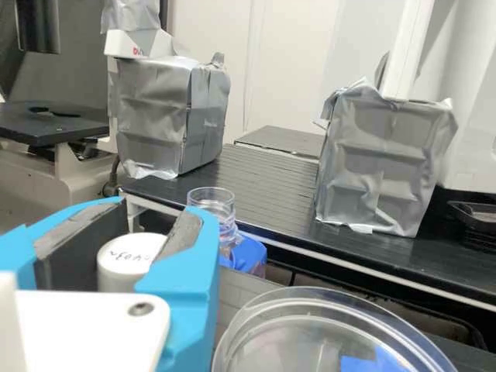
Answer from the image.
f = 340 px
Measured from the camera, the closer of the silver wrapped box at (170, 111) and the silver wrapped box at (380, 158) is the silver wrapped box at (380, 158).
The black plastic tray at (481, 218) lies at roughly 10.8 inches from the camera.
